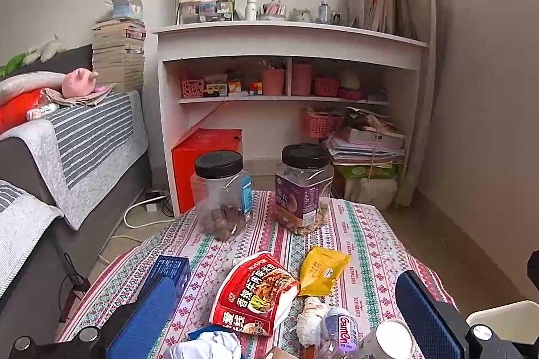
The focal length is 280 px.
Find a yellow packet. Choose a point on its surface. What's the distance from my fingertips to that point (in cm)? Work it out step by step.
Where the fingertips would meet: pixel (285, 271), depth ≈ 13.1 cm
Yellow packet: pixel (322, 267), depth ≈ 47.1 cm
Ahead = object depth - fingertip depth = 47.1 - 13.1 = 34.0 cm
Right of the fingertips ≈ 6.4 cm
Down from the fingertips ≈ 8.5 cm
Straight-line distance = √(ahead² + right² + down²) = √(34.0² + 6.4² + 8.5²) = 35.6 cm
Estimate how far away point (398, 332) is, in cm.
26.4
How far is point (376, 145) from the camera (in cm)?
106.2
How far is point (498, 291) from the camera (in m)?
0.672
